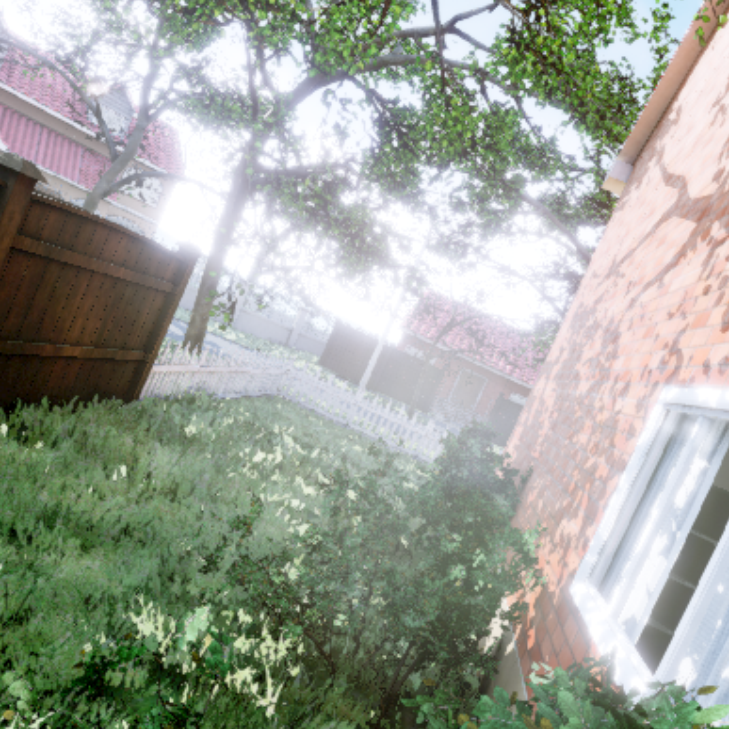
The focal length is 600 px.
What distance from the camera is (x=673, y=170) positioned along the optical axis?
6325 millimetres

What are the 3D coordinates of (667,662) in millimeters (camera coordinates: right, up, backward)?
(1196, -1175, -2151)

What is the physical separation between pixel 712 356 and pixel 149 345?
7.67 meters

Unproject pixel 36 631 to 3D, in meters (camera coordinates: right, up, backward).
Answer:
(-1.79, -1.51, -3.57)

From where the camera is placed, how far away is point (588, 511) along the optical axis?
394 centimetres

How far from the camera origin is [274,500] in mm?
7334

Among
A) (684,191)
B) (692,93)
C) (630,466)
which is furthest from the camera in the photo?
(692,93)

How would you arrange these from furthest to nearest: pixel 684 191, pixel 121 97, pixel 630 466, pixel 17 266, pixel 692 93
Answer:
pixel 121 97 > pixel 692 93 > pixel 17 266 > pixel 684 191 > pixel 630 466

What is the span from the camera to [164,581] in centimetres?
478

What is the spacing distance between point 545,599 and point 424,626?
3.64 ft

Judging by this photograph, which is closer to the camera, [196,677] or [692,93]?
[196,677]

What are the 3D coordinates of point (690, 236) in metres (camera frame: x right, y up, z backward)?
(2.58, 1.00, -4.50)

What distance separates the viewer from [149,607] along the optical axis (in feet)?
13.7

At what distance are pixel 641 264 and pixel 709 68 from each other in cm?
305

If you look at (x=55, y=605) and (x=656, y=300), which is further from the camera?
(x=656, y=300)

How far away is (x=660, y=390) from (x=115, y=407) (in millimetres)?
6736

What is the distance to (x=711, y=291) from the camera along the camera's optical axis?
138 inches

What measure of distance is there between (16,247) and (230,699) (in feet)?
15.1

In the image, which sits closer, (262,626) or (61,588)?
(61,588)

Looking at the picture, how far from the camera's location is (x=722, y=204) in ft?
13.3

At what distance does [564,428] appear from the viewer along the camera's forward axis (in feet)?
19.5

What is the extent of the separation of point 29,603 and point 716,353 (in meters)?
4.02

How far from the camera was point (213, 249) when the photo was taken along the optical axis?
1726 centimetres
